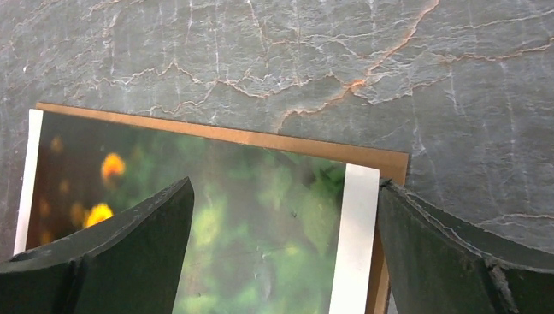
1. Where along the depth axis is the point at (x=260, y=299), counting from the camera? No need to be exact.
Roughly 184 mm
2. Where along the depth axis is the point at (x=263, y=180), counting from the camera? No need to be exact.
Roughly 186 mm
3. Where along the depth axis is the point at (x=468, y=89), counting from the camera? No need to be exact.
Roughly 139 mm
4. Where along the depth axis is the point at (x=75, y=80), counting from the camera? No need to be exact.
Roughly 283 mm
